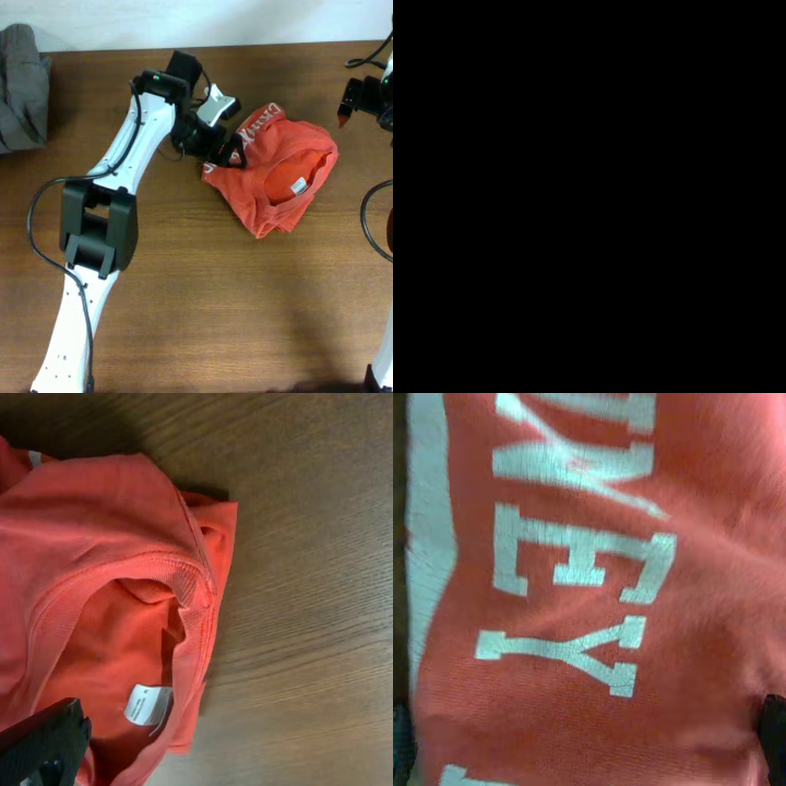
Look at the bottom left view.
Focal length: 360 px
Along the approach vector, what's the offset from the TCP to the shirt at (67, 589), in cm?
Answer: 8.5
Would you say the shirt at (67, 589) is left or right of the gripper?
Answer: left
